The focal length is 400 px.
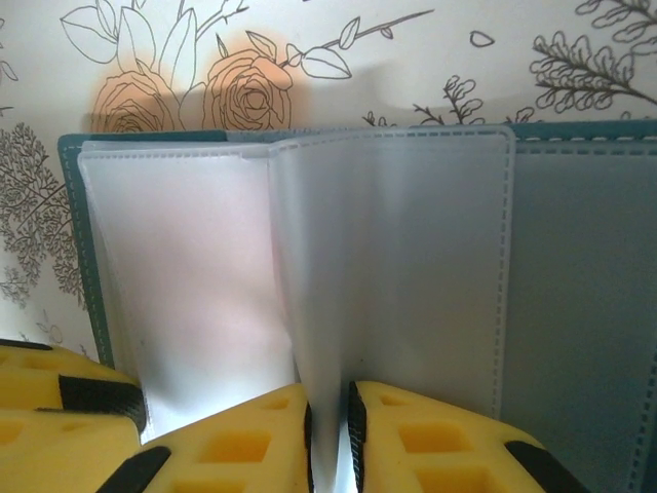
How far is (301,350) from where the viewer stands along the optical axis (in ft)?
0.278

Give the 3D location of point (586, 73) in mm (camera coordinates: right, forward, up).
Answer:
(41, 63, 28)

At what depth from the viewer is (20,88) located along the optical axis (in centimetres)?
13.4

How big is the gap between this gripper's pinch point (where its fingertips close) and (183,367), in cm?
4.4

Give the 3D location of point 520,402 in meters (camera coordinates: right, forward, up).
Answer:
(0.037, 0.078, -0.031)

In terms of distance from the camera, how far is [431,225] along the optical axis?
2.96 inches

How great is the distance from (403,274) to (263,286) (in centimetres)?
3.2

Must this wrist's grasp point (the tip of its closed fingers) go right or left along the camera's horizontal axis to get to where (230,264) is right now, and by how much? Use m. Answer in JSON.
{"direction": "left", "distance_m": 0.024}

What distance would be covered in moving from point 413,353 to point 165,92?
0.090m

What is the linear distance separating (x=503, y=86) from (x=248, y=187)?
2.03 inches

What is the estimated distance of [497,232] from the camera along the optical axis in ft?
0.234

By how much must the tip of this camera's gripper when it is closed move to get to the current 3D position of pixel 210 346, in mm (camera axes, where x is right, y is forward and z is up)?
(-32, 9, 10)

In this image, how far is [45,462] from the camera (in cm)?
7.7

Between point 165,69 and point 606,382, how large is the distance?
120mm

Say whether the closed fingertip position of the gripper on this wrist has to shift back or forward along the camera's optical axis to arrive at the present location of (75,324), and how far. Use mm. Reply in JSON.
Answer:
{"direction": "forward", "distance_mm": 54}

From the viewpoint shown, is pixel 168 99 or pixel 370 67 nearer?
pixel 370 67

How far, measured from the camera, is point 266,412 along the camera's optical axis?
0.074 metres

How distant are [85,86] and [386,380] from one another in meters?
0.119

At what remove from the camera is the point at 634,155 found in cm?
6.1

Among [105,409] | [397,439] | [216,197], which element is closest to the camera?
[397,439]

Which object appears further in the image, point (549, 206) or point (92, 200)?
point (92, 200)

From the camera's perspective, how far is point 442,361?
0.267 ft

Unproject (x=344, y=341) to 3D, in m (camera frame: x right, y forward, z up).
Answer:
(0.003, 0.084, -0.020)

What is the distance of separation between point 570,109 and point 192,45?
0.085 m

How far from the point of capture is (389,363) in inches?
3.37

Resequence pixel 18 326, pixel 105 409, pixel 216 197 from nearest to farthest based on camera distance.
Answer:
pixel 216 197 → pixel 105 409 → pixel 18 326

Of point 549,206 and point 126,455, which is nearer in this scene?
point 549,206
